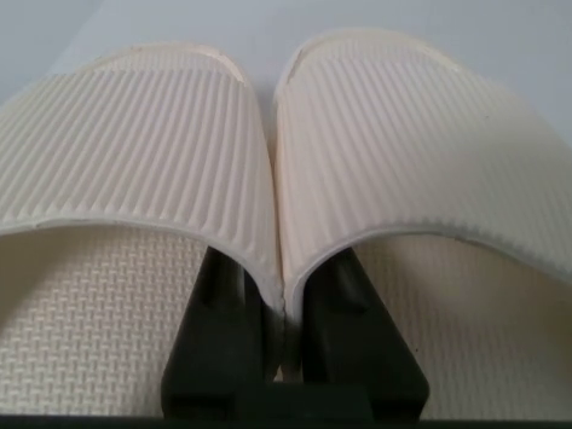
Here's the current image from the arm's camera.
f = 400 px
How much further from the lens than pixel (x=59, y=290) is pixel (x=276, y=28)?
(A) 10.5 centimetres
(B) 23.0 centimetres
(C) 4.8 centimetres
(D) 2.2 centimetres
B

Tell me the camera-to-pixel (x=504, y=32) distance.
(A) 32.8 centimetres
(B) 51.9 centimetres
A

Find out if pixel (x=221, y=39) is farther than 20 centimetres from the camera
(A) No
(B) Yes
B

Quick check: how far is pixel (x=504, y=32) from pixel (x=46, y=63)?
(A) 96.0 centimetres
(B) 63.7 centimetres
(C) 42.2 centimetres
B

